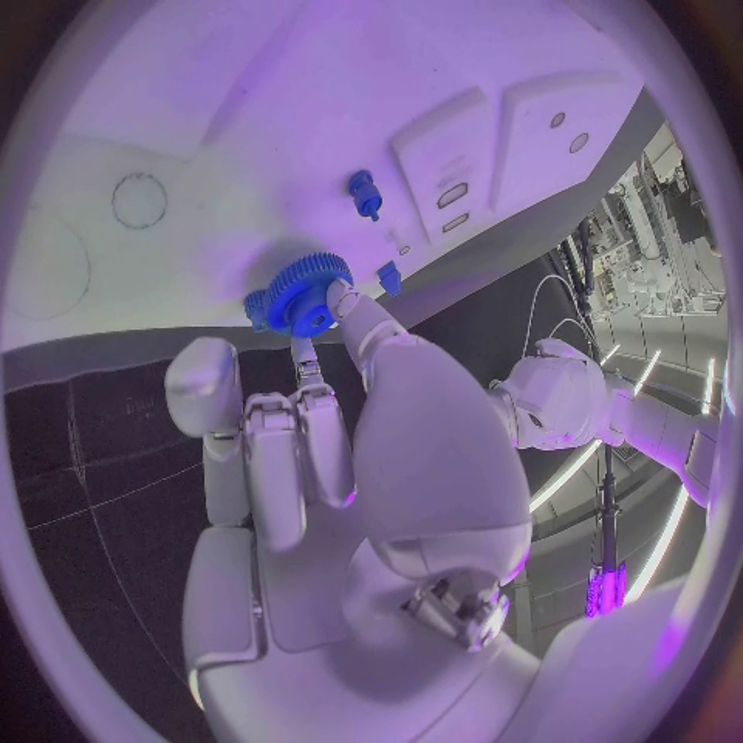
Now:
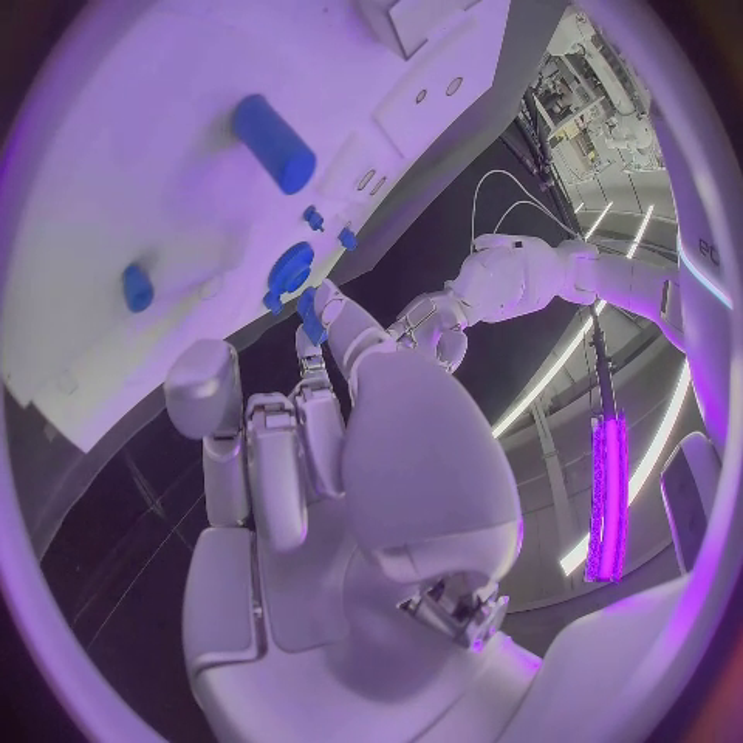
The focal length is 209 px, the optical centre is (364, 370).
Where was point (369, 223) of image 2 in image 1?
[421, 274]
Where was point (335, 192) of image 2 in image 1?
[413, 174]
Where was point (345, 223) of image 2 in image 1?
[398, 252]
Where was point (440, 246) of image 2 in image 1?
[470, 343]
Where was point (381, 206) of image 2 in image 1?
[438, 263]
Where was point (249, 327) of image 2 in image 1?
[226, 331]
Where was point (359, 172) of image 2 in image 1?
[453, 172]
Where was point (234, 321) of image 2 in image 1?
[197, 306]
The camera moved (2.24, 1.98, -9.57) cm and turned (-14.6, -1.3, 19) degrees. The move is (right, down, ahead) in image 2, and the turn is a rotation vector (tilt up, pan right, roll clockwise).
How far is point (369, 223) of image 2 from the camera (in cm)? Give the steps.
Same point in image 1: (421, 274)
Lens distortion: too large to triangulate
Depth ~ 33.2 cm
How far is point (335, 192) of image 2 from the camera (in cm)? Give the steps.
Same point in image 1: (413, 174)
Lens distortion: too large to triangulate
Depth ~ 16.3 cm
